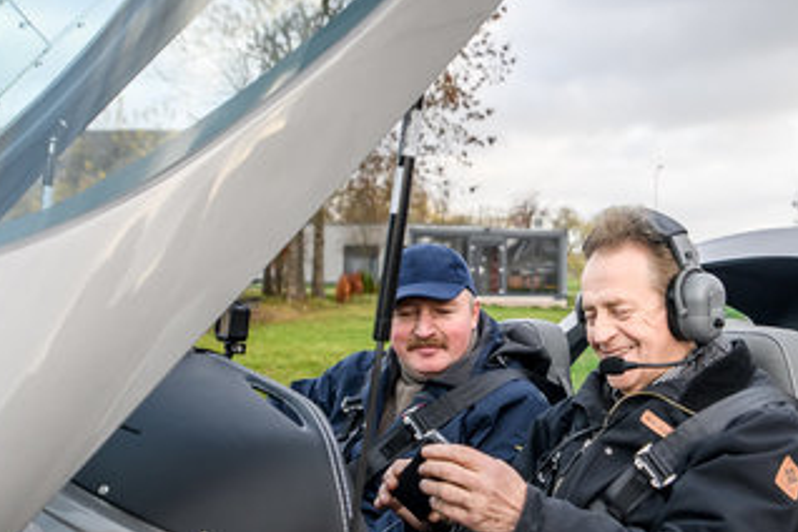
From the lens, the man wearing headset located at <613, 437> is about 2.06 meters away.
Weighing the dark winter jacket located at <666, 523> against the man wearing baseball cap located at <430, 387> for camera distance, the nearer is the dark winter jacket.
